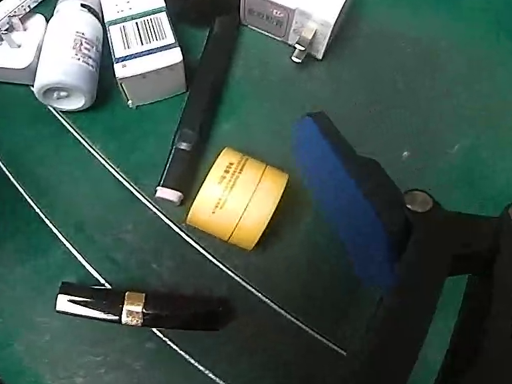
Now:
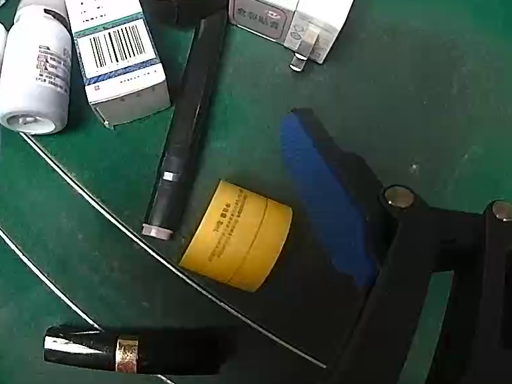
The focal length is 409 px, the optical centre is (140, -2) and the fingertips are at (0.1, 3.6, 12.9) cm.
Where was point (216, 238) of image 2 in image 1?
[219, 192]
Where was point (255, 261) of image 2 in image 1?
[252, 216]
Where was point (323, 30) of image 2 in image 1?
[320, 26]
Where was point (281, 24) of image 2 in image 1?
[284, 22]
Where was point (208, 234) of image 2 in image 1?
[211, 188]
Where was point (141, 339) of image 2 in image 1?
[148, 294]
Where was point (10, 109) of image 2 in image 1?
[48, 82]
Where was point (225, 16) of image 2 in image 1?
[236, 18]
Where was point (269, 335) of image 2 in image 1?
[268, 301]
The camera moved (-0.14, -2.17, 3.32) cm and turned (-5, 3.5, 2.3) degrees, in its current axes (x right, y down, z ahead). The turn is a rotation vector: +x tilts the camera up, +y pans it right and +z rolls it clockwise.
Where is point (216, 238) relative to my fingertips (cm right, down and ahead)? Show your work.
In image 1: (219, 192)
Lens distortion: too large to triangulate
Depth by eye ≈ 12.5 cm
Right of the camera ≈ 2.7 cm
Down from the camera ≈ 8.5 cm
Offset = (right, down, depth) - fingertips = (2.7, 8.5, 12.5) - (0.1, 3.6, 12.9) = (2.6, 4.9, -0.4) cm
Between the fingers? no
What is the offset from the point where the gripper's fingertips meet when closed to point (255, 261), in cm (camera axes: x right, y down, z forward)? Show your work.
In image 1: (252, 216)
Lens distortion: too large to triangulate
Depth by eye ≈ 12.0 cm
Right of the camera ≈ 4.1 cm
Down from the camera ≈ 9.4 cm
Offset = (right, down, depth) - fingertips = (4.1, 9.4, 12.0) - (0.1, 3.6, 12.9) = (4.0, 5.8, -0.9) cm
Between the fingers? no
